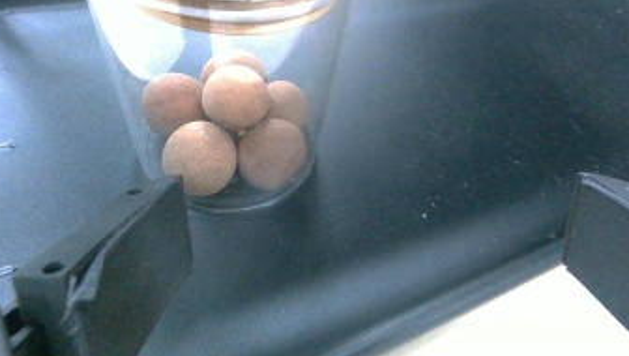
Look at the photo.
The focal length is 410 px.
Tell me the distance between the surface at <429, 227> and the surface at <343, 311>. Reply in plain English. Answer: Somewhere around 45 mm.
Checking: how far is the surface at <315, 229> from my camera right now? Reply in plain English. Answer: 141 mm from the camera.
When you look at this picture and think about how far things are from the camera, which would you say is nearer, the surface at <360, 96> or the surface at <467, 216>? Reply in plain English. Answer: That would be the surface at <467, 216>.
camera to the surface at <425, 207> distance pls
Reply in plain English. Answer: The camera is 152 mm from the surface at <425, 207>.
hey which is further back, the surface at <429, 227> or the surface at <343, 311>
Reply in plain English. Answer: I think the surface at <429, 227>.
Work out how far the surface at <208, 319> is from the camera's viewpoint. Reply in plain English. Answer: I'd estimate 121 mm.
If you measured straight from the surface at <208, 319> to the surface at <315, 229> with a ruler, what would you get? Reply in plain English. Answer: Approximately 44 mm.
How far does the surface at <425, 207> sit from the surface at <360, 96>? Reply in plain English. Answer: Around 59 mm.
